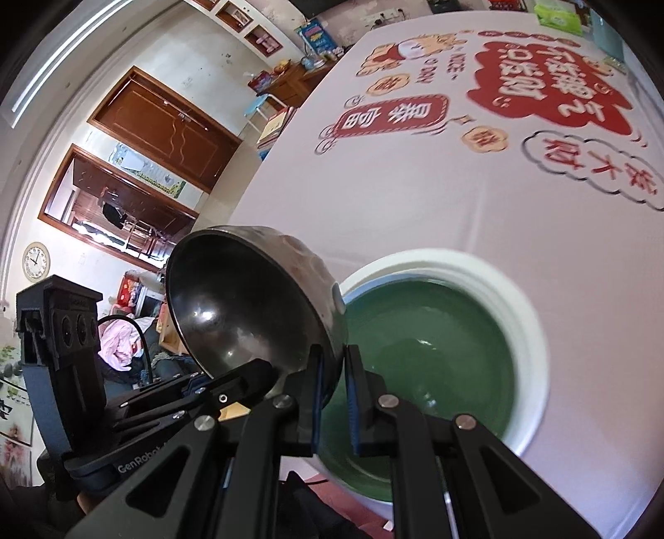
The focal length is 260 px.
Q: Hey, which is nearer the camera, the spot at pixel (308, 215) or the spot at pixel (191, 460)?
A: spot at pixel (191, 460)
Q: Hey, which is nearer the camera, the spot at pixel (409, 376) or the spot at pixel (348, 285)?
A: spot at pixel (409, 376)
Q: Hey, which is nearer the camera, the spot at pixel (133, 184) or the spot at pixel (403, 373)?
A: spot at pixel (403, 373)
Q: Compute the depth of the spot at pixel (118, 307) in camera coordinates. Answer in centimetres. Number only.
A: 202.8
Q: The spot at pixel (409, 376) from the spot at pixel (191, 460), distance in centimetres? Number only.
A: 16.7
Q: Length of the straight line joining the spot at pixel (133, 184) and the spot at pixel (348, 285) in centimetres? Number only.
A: 319.4
